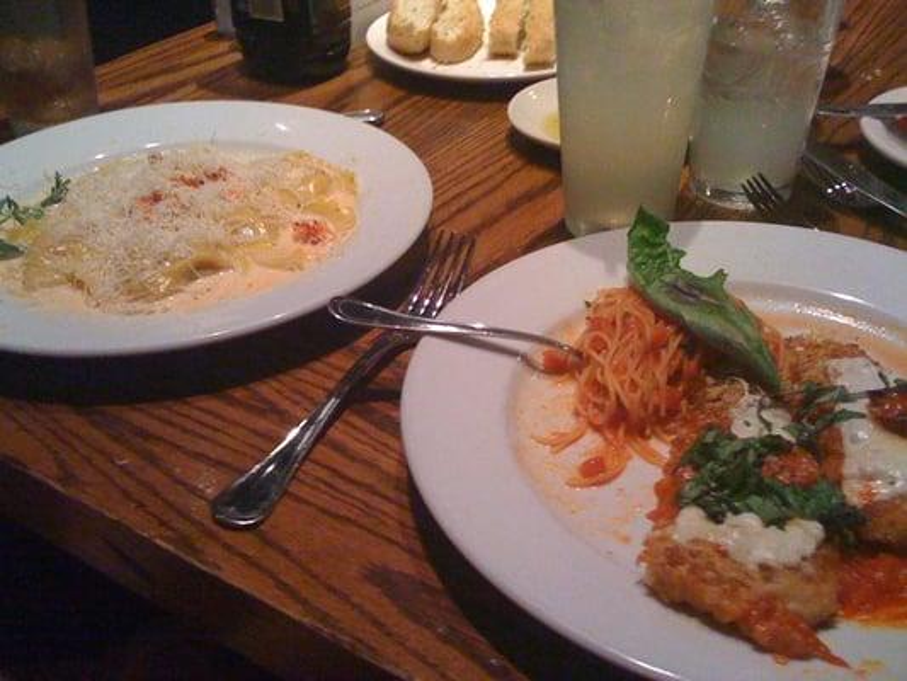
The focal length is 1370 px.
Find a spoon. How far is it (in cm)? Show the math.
Position in the image: (434, 326)
Edges: (329, 309), (581, 353)
Size in pixels = √((581 - 329)² + (353 - 309)²) = 256 px
Actual size ≈ 12.6 cm
Distance = focal length · actual size / size in pixels = 1370 · 12.6 / 256 = 67.4 cm
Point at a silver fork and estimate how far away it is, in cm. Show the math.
Position in the image: (307, 433)
Edges: (225, 525), (470, 239)
Size in pixels = √((470 - 225)² + (525 - 239)²) = 377 px
Actual size ≈ 17.5 cm
Distance = focal length · actual size / size in pixels = 1370 · 17.5 / 377 = 63.6 cm
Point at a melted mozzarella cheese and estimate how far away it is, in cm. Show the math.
Position in the image: (751, 537)
Edges: (674, 526), (817, 547)
Size in pixels = √((817 - 674)² + (547 - 526)²) = 145 px
Actual size ≈ 5.8 cm
Distance = focal length · actual size / size in pixels = 1370 · 5.8 / 145 = 54.8 cm
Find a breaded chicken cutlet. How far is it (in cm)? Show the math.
Position in the image: (747, 593)
Edges: (640, 559), (831, 618)
Size in pixels = √((831 - 640)² + (618 - 559)²) = 200 px
Actual size ≈ 7.7 cm
Distance = focal length · actual size / size in pixels = 1370 · 7.7 / 200 = 52.7 cm
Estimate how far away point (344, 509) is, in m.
0.607
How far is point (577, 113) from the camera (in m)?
0.766
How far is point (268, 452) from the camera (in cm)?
63.8
